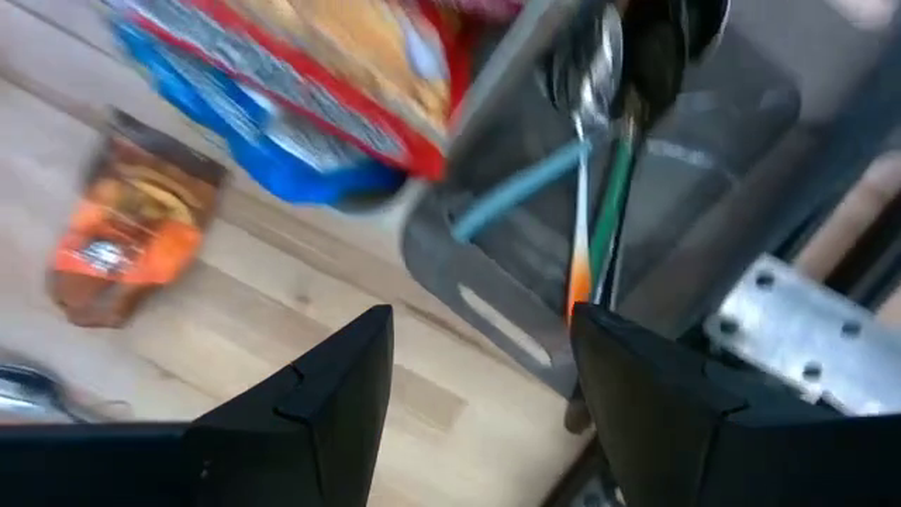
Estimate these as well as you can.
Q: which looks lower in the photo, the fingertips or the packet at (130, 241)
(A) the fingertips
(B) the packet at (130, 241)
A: (A)
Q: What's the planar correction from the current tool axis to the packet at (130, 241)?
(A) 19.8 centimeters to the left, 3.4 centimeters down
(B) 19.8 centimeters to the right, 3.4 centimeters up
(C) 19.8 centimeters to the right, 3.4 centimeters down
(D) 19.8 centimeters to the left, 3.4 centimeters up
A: (A)
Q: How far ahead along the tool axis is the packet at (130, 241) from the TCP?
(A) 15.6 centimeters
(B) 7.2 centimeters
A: (A)
